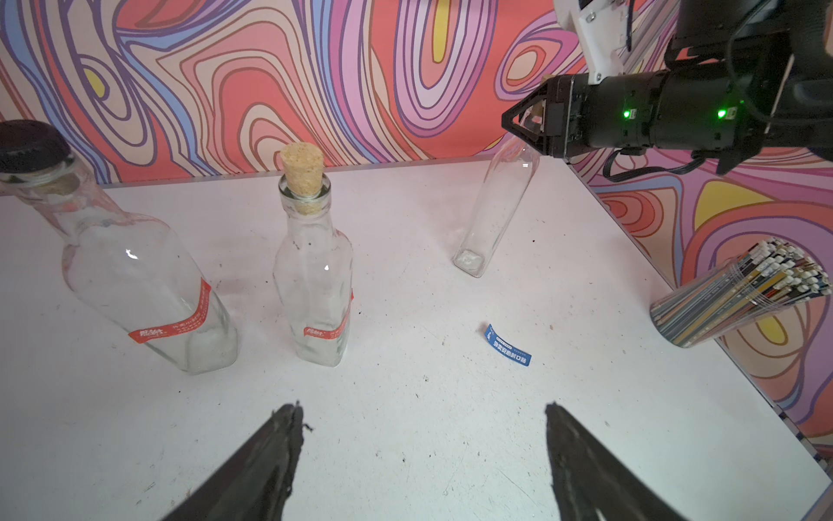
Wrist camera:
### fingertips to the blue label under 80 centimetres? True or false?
True.

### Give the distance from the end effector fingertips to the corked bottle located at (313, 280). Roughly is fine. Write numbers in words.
Fifteen centimetres.

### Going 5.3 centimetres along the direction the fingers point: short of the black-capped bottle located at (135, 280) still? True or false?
True.

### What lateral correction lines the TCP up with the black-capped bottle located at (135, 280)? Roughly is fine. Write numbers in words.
Left nineteen centimetres.

